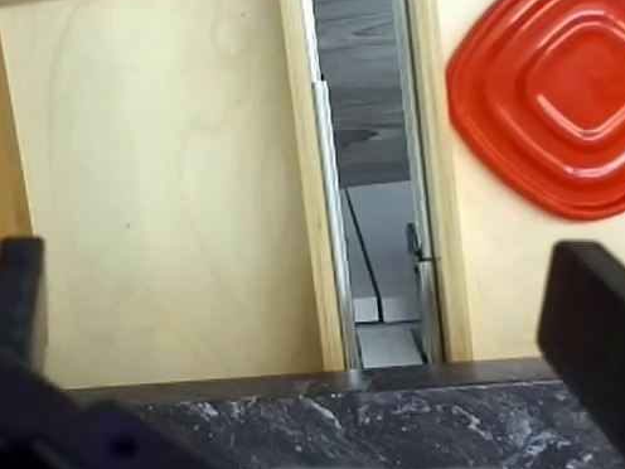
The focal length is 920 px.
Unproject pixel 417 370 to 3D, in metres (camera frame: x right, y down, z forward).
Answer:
(0.057, 0.076, 0.552)

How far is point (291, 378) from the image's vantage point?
1.821 feet

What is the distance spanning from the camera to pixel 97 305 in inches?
26.63

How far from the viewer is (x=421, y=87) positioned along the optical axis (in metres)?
0.577

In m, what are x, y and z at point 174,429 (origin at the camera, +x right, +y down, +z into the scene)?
(-0.079, 0.111, 0.527)

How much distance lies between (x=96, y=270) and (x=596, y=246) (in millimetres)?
548

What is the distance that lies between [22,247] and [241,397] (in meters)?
0.393

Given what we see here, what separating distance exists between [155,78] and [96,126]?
2.19 inches

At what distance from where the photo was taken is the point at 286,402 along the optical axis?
52.5cm

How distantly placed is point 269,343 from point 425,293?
0.393 ft

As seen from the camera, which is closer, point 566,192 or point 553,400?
point 553,400

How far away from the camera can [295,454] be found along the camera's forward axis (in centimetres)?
53.0

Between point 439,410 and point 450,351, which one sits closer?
point 439,410

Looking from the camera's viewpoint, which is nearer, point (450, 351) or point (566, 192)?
point (450, 351)

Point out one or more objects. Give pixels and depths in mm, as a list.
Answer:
- red plastic lid (592, 78): 643 mm

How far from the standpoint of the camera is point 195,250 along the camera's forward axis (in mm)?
669

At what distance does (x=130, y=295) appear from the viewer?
675 millimetres

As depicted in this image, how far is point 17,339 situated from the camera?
0.396ft
